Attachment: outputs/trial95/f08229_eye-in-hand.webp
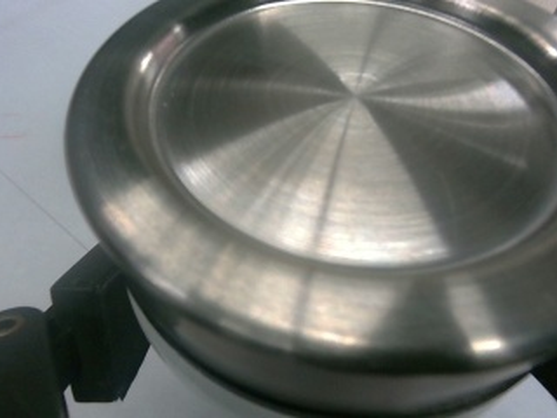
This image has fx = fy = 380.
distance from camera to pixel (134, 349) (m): 0.085
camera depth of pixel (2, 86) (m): 0.278
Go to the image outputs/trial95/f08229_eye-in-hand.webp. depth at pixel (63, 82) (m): 0.278
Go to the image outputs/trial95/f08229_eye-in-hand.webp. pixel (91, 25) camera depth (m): 0.329
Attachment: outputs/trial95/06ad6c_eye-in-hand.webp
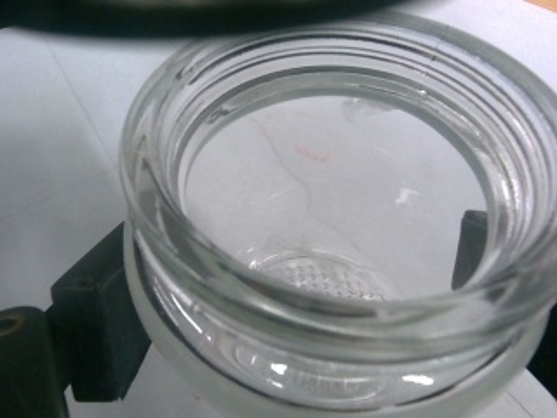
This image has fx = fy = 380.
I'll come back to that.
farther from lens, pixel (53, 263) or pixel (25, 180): pixel (25, 180)
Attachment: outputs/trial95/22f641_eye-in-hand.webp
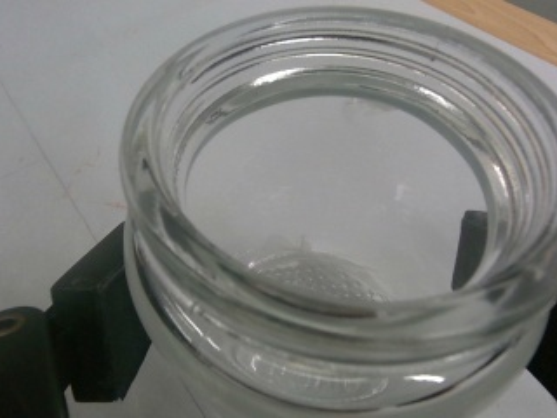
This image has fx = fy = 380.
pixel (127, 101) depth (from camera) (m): 0.233
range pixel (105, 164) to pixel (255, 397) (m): 0.175
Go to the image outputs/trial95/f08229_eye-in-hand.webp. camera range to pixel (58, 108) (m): 0.260
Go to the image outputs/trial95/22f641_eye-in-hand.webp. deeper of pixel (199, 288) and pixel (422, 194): pixel (422, 194)
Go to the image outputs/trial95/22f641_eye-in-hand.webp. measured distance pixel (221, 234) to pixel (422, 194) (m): 0.105
